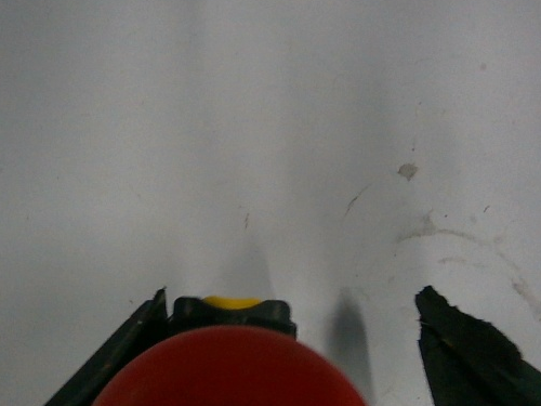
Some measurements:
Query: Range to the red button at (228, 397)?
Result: 62 mm.
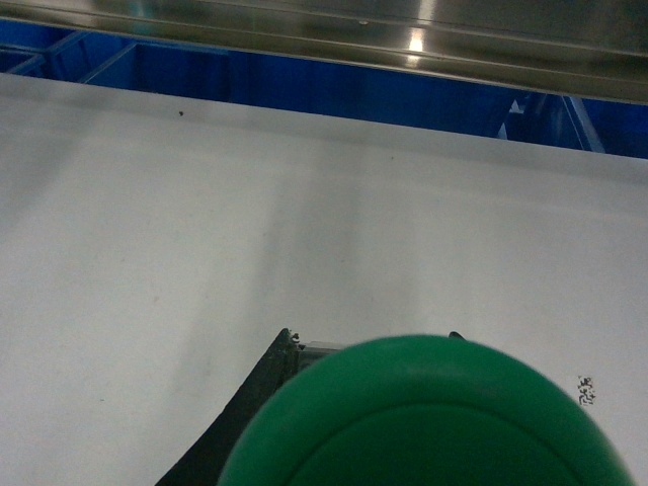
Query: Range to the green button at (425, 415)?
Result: 59 mm.
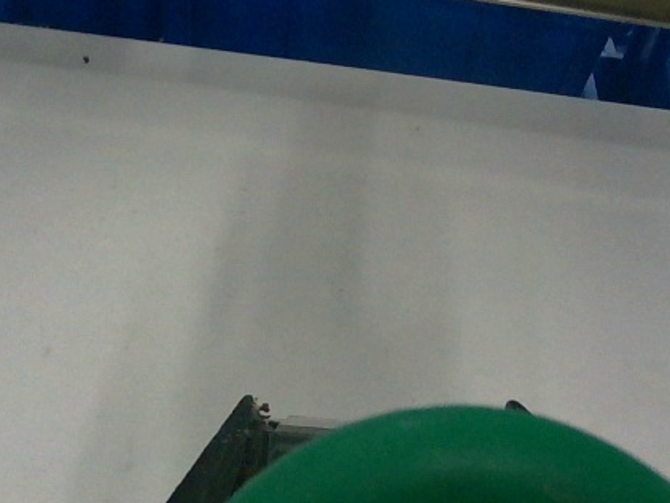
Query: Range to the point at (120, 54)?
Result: 389 mm.
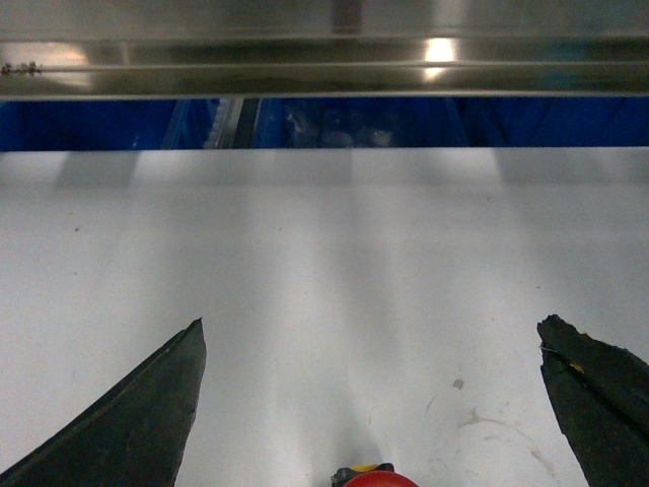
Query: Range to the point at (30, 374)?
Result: 222 mm.
